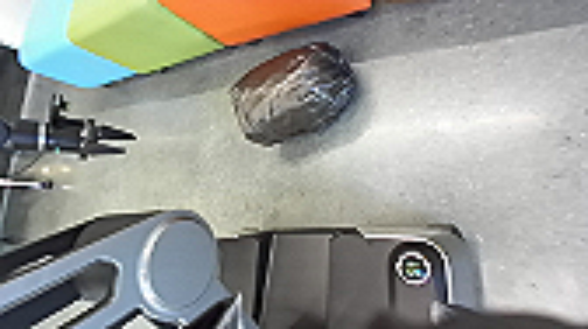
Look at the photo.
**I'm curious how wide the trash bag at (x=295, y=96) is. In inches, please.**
8.9 in

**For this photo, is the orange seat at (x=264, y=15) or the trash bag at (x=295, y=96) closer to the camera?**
the trash bag

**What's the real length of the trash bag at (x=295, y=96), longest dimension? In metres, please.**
0.348 m

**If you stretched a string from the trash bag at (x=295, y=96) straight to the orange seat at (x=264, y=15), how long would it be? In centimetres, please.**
32.6 cm

